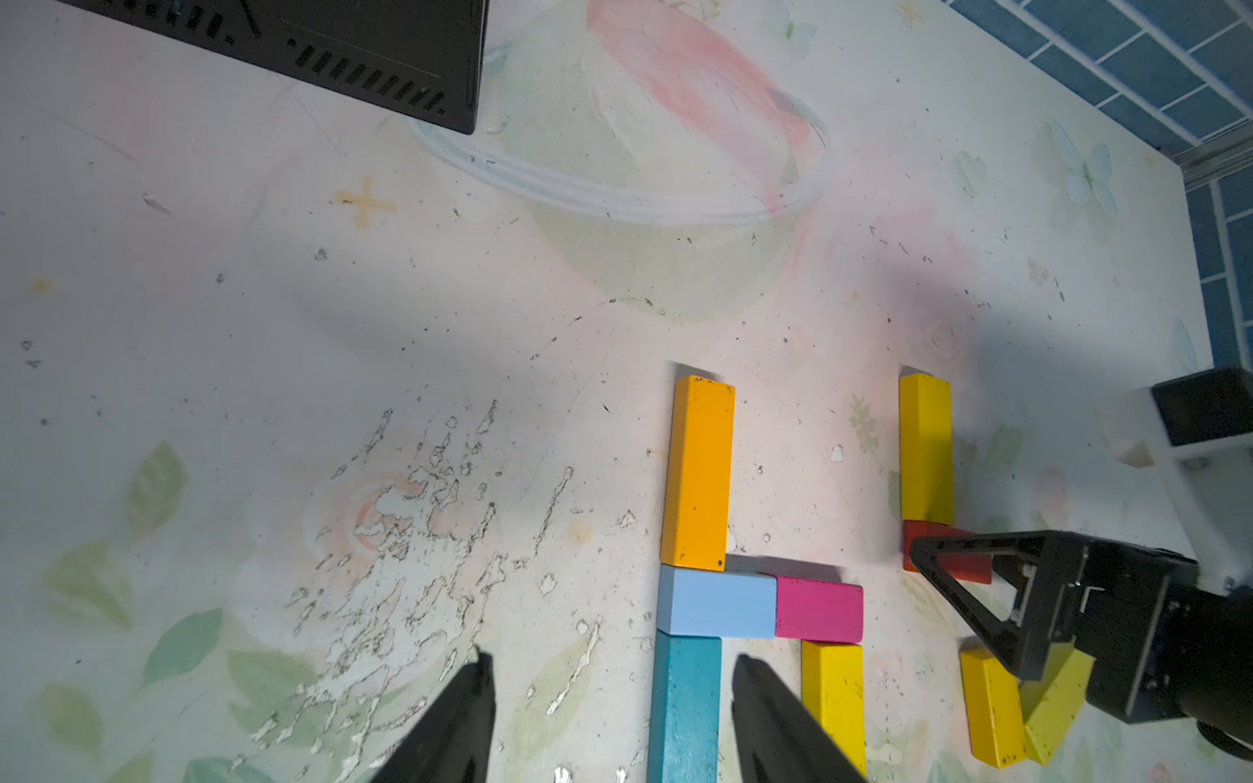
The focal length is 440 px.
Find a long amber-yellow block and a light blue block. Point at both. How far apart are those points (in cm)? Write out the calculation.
Long amber-yellow block: at (698, 479), depth ≈ 21.7 cm
Light blue block: at (720, 605), depth ≈ 21.3 cm
Difference in the image plane ≈ 5.7 cm
Depth difference = 21.7 − 21.3 = 0.4 cm
Straight-line distance = √(difference in the image plane² + depth difference²) = √(5.7² + 0.4²) = 5.7 cm
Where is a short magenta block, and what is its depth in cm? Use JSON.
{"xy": [819, 613], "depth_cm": 23.3}
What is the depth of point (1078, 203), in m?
0.421
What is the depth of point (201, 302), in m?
0.171
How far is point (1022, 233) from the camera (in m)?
0.379
